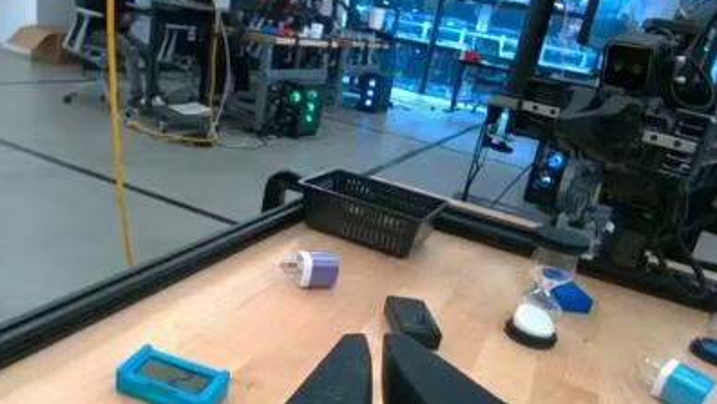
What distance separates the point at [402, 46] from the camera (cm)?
Approx. 480.5 centimeters

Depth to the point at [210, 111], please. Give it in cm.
Approx. 422.6 centimeters

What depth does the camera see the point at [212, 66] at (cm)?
Approx. 415.5 centimeters

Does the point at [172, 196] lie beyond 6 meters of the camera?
No

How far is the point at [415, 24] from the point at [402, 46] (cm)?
Approx. 18.6 centimeters

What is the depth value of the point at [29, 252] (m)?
Approx. 2.047 meters

